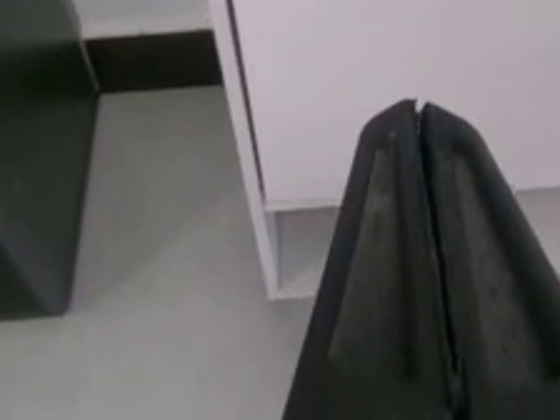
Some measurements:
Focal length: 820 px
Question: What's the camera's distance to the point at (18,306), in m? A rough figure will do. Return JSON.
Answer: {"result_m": 0.54}

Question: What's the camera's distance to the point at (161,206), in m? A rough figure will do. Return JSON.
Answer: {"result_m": 0.60}

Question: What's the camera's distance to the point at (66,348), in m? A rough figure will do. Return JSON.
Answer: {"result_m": 0.54}

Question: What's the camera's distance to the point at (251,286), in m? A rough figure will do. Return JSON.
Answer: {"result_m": 0.56}

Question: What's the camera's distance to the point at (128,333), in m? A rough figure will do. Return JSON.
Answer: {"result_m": 0.55}

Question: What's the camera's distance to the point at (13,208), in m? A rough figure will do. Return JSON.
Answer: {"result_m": 0.48}

